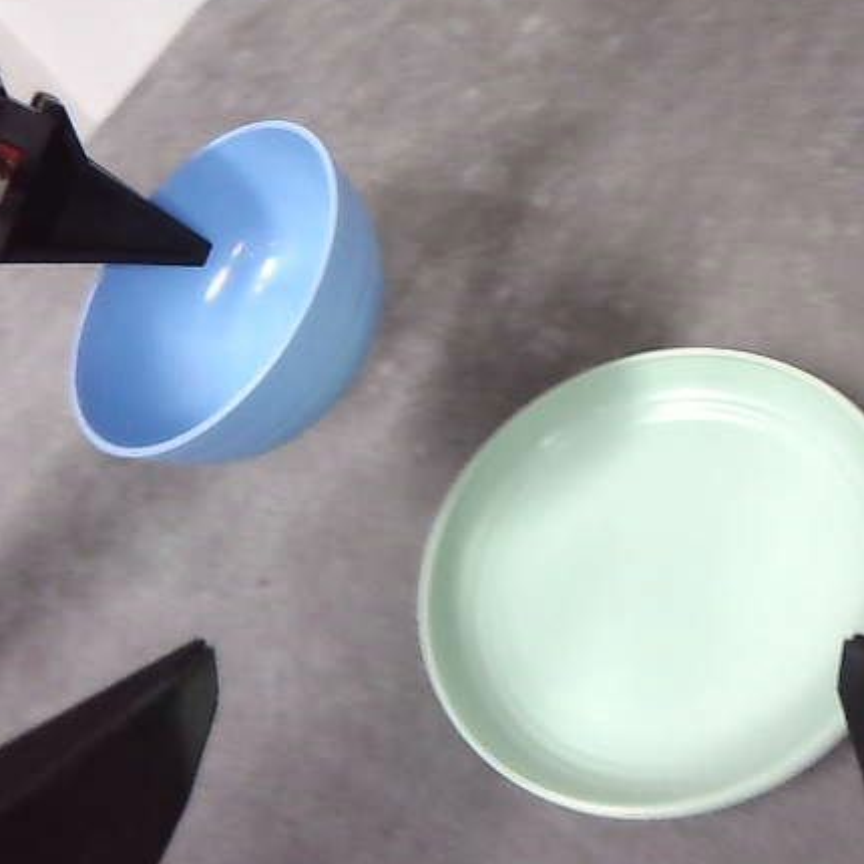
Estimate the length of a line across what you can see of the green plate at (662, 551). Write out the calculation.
True size ≈ 19.6 cm
Edges: (527, 788), (807, 373)
Size in pixels = sqrt((807 - 527)^2 + (788 - 373)^2) = 501 px
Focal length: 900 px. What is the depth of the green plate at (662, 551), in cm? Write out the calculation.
Depth = focal length * true size / size in pixels = 900 * 19.6 / 501 = 35.2 cm
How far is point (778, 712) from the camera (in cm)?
32.8
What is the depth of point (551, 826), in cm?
34.2
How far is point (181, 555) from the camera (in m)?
0.491
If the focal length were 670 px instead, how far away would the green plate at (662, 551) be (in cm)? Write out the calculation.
Depth = focal length * true size / size in pixels = 670 * 19.6 / 501 = 26.2 cm
